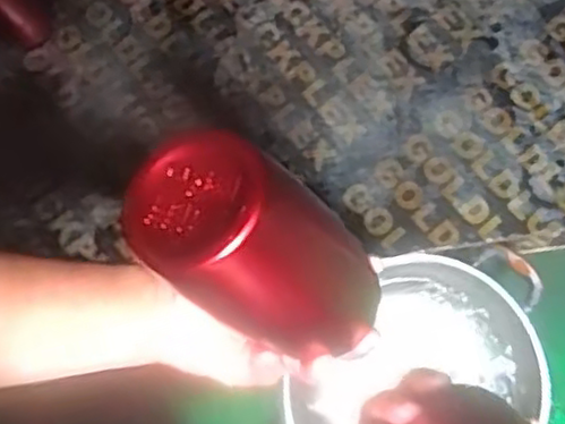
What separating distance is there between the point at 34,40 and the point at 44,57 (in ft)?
0.08

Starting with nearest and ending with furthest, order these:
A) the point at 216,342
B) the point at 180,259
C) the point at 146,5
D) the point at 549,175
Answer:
the point at 180,259
the point at 216,342
the point at 549,175
the point at 146,5

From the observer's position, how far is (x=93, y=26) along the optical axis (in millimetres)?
999

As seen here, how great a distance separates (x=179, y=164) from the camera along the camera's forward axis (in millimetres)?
377

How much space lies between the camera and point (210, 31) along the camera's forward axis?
98.2cm

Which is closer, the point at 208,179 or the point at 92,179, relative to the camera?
the point at 208,179

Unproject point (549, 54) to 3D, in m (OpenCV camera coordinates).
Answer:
(0.329, -0.193, 0.925)

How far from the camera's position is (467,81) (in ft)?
3.05

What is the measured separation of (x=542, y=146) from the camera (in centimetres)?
90.5

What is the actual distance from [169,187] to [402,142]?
23.35 inches

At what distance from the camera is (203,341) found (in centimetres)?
48.8

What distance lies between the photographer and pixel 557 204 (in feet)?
2.92

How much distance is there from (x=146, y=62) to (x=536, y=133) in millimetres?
487

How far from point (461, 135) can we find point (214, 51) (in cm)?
32.3

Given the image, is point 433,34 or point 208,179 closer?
point 208,179

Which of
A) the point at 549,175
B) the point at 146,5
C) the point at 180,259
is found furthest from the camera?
the point at 146,5

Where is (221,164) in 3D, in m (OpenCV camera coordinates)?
(-0.028, -0.022, 0.370)

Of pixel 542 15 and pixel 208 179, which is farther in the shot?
pixel 542 15

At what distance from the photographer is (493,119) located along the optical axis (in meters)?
0.92

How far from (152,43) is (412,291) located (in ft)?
1.62

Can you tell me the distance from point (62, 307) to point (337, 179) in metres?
0.53

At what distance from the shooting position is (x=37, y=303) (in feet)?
1.42

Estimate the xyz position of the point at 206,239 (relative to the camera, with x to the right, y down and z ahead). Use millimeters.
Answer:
(-33, 12, 351)
